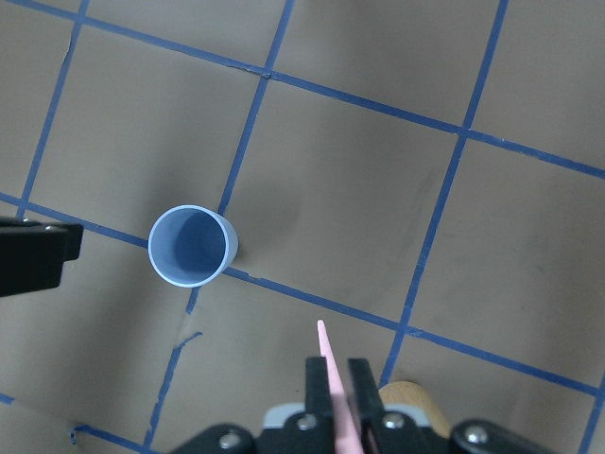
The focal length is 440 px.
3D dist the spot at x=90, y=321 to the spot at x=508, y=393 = 50 cm
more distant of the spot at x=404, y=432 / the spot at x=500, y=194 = The spot at x=500, y=194
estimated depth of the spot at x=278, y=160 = 52 cm
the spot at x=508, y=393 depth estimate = 50 cm
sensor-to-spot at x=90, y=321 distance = 53 cm
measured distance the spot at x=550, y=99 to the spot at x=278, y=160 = 32 cm
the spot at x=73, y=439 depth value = 53 cm
